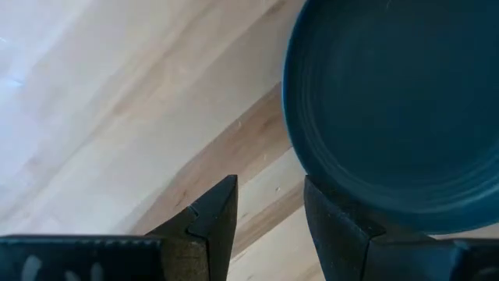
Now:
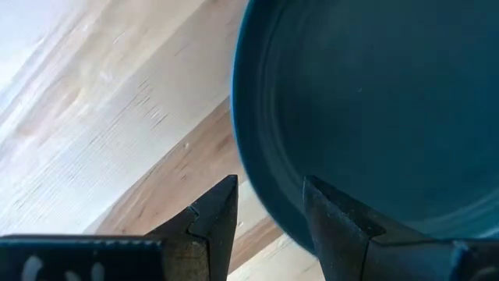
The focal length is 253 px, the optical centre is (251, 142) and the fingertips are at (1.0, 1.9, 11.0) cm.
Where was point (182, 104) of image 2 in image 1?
[238, 91]
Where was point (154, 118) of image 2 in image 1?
[216, 101]
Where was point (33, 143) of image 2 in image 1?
[122, 121]
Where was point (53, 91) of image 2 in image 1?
[144, 81]
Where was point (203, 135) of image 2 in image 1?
[253, 115]
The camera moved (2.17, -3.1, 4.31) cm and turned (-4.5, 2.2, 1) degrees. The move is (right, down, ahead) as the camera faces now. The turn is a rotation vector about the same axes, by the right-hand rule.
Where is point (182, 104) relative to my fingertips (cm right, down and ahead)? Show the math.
Match in image 1: (238, 91)
Lens distortion: small
With the camera's turn undone = (238, 91) rotated by (4.5, -2.2, -1) degrees = (227, 70)
Parallax in x = 227 − 182 = 45 px
Pixels from centre = 227 − 251 = -24 px
Depth = (focal length × move right − pixels from centre × move ahead) ÷ parallax = (253 × 2.17 − (-24) × 4.31) ÷ 45 = (549.01 − (-103.44)) ÷ 45 = 652.45 ÷ 45 = 14.5 cm
Right of the camera = (x − centre x) × depth ÷ focal length = (182 − 251) × 14.5 ÷ 253 = -4.0 cm
Down from the camera = (y − centre y) × depth ÷ focal length = (104 − 142) × 14.5 ÷ 253 = -2.2 cm
Offset = (right, down, depth) − fingertips = (-4.0, -2.2, 14.5) − (1.0, 1.9, 11.0) = (-5.0, -4.1, 3.5) cm
Between the fingers? no
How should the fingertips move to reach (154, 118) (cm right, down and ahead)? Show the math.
Match in image 1: (216, 101)
Lens distortion: small
With the camera's turn undone = (216, 101) rotated by (4.5, -2.2, -1) degrees = (204, 81)
Parallax in x = 204 − 154 = 50 px
Pixels from centre = 204 − 251 = -47 px
Depth = (focal length × move right − pixels from centre × move ahead) ÷ parallax = (253 × 2.17 − (-47) × 4.31) ÷ 50 = (549.01 − (-202.57)) ÷ 50 = 751.58 ÷ 50 = 15.0 cm
Right of the camera = (x − centre x) × depth ÷ focal length = (154 − 251) × 15.0 ÷ 253 = -5.8 cm
Down from the camera = (y − centre y) × depth ÷ focal length = (118 − 142) × 15.0 ÷ 253 = -1.4 cm
Offset = (right, down, depth) − fingertips = (-5.8, -1.4, 15.0) − (1.0, 1.9, 11.0) = (-6.8, -3.3, 4.0) cm
Between the fingers? no
